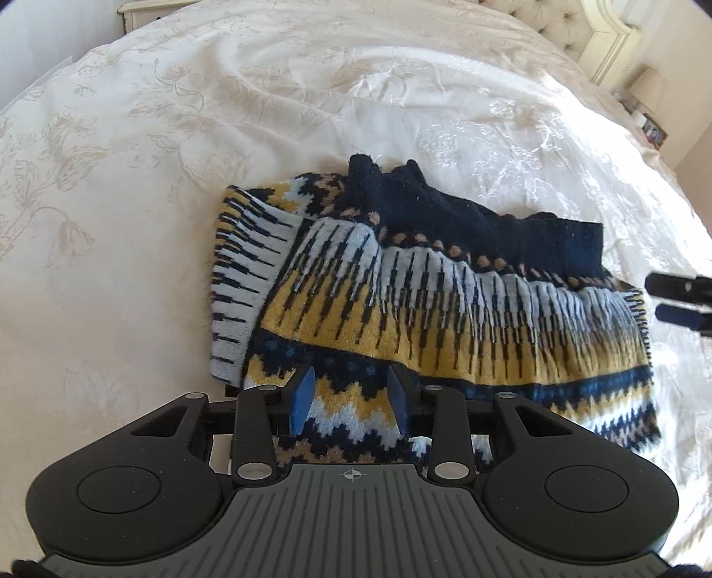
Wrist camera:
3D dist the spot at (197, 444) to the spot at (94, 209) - 225 millimeters
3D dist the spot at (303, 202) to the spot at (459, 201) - 139 millimeters
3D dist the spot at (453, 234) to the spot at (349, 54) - 381 millimeters
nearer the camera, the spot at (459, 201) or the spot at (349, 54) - the spot at (459, 201)
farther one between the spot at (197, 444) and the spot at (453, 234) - the spot at (453, 234)
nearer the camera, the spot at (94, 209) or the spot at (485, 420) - the spot at (485, 420)
